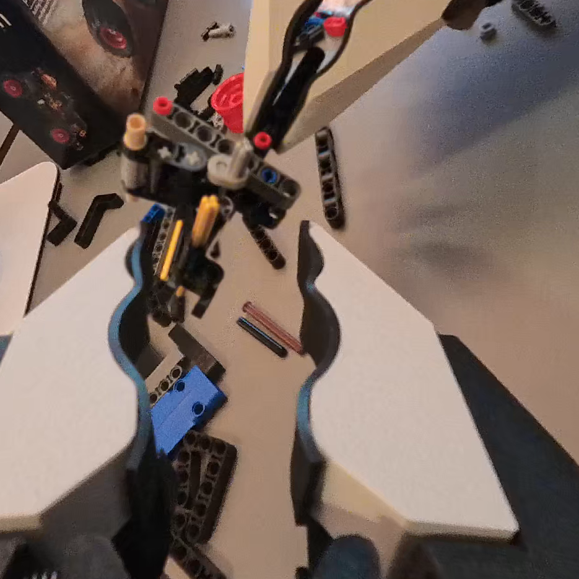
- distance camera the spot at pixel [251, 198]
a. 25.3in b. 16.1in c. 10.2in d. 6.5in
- d
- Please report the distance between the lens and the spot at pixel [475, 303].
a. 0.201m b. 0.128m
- a
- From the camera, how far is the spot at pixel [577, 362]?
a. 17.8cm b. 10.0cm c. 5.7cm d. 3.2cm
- a
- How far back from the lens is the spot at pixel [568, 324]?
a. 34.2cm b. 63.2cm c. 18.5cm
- c
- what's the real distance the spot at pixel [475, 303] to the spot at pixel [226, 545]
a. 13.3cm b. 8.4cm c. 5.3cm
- a
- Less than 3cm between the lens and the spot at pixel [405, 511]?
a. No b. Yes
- a
